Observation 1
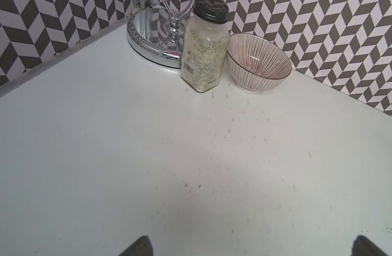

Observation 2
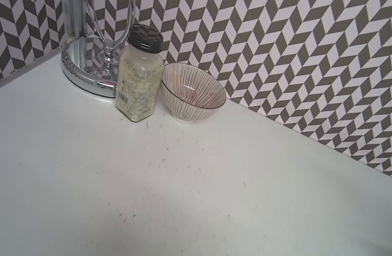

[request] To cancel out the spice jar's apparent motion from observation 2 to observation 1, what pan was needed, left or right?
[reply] right
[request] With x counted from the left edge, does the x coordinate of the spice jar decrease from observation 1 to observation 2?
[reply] yes
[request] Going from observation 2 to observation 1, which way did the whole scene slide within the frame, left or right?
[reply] right
